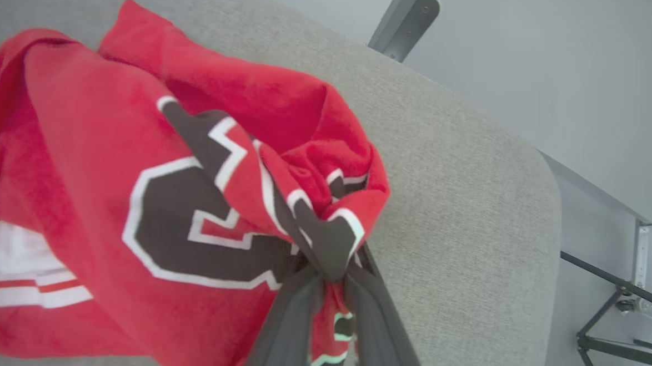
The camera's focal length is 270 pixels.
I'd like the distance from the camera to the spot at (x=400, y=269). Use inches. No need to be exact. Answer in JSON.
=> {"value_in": 8}
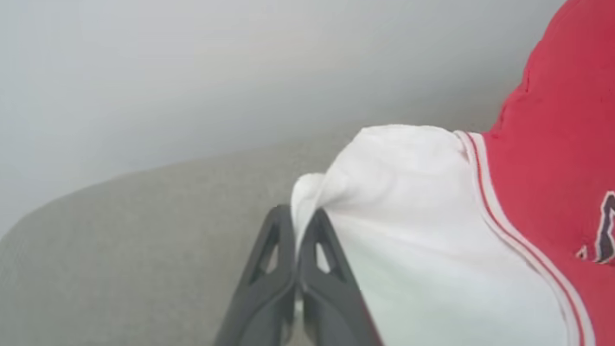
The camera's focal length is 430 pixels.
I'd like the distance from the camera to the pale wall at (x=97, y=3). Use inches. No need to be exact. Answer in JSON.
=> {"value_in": 19}
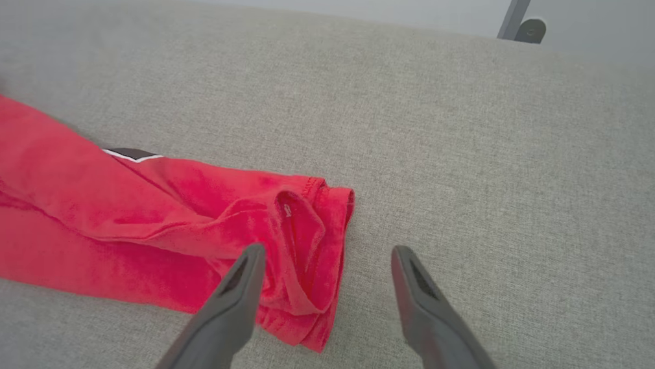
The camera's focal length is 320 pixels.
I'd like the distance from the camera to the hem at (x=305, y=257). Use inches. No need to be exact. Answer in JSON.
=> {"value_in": 6}
